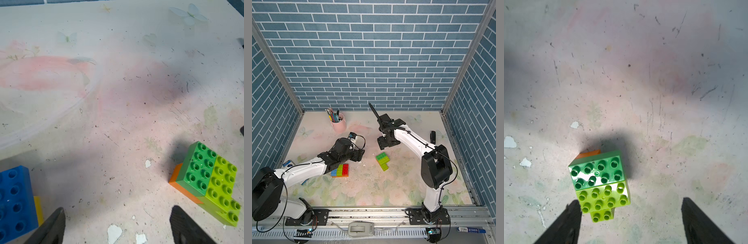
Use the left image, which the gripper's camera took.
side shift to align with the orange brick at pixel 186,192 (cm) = right: 9.7
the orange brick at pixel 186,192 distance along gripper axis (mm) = 74
